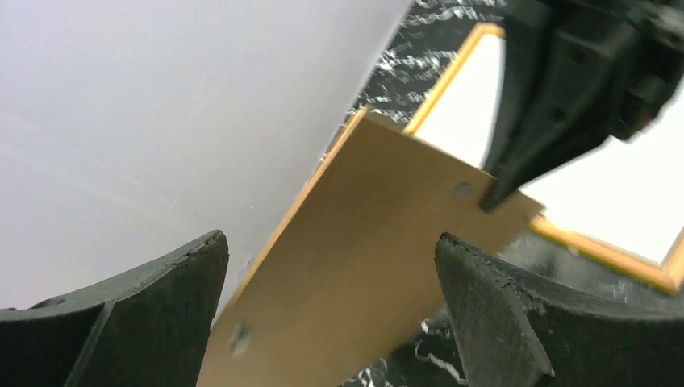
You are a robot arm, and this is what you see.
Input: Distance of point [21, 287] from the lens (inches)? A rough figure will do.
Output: Seen from the camera, point [21, 287] lies at a depth of 18 in.
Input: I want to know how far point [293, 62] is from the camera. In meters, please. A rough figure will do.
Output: From the viewpoint of this photo, point [293, 62] is 0.67 m away.
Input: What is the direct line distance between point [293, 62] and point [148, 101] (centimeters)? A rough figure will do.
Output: The distance of point [293, 62] from point [148, 101] is about 28 cm.
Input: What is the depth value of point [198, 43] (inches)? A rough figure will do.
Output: Relative to the camera, point [198, 43] sits at a depth of 21 in.
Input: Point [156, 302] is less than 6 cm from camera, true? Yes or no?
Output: no
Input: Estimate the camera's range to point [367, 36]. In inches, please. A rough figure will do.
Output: Point [367, 36] lies at roughly 31 in from the camera.
